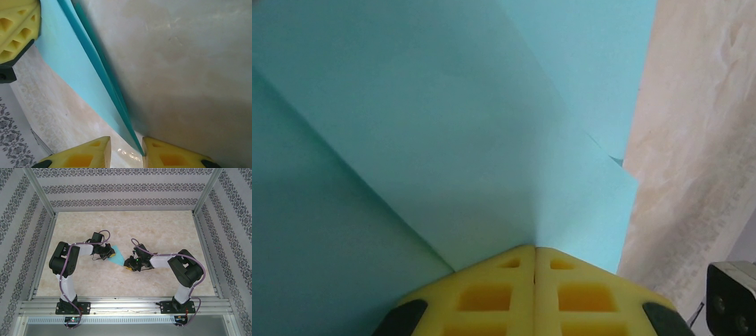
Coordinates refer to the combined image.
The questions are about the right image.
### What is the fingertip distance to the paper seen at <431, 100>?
59 mm.

